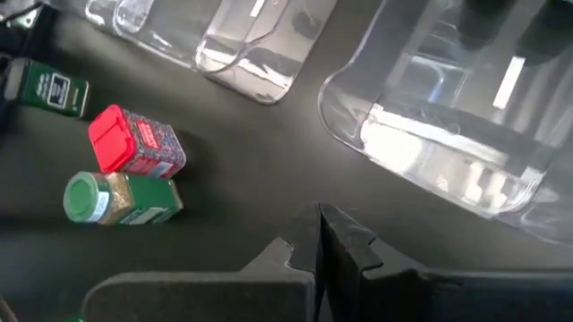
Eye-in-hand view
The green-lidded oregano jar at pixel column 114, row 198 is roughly 5.1 cm across.
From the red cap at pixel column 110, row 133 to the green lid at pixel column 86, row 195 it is 7.2 cm.
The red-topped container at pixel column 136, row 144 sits 29.6 cm from the camera.
